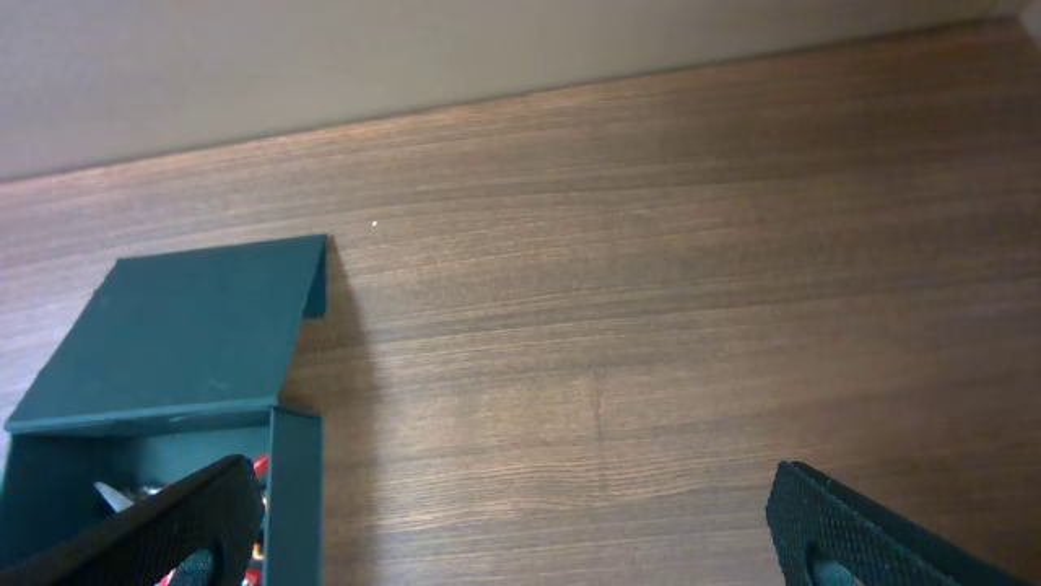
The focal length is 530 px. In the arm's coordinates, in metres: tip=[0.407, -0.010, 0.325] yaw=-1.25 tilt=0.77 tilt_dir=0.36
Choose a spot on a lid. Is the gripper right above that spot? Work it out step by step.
Lid: pixel (174, 349)
Where the gripper would land: (532, 479)
Gap right in the picture ~ -0.275 m
Gap up in the picture ~ 0.092 m
Picture right, in the arm's axes = (cos(yaw), sin(yaw)) = (cos(-1.25), sin(-1.25)) = (0.315, -0.949)
Picture up, in the arm's axes = (-sin(yaw), cos(yaw)) = (0.949, 0.315)
Move = gap right * picture right + gap up * picture up = -0.275 * (0.315, -0.949) + 0.092 * (0.949, 0.315) = (0.001, 0.290) m
New position = tip + move = (0.407, -0.010) + (0.001, 0.290) = (0.408, 0.280) m
Distance to move = sqrt(0.001**2 + 0.290**2) = 0.290 m
Lined up (within 0.02 m)? 0.290 >= 0.02, so no
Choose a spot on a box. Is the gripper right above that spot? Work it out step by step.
Box: pixel (150, 399)
Where the gripper would land: (532, 479)
Gap right in the picture ~ -0.272 m
Gap up in the picture ~ 0.051 m
Picture right, in the arm's axes = (cos(yaw), sin(yaw)) = (cos(-1.25), sin(-1.25)) = (0.315, -0.949)
Picture up, in the arm's axes = (-sin(yaw), cos(yaw)) = (0.949, 0.315)
Move = gap right * picture right + gap up * picture up = -0.272 * (0.315, -0.949) + 0.051 * (0.949, 0.315) = (-0.037, 0.274) m
New position = tip + move = (0.407, -0.010) + (-0.037, 0.274) = (0.370, 0.264) m
Distance to move = sqrt((-0.037)**2 + 0.274**2) = 0.276 m
Lined up (within 0.02 m)? 0.276 >= 0.02, so no
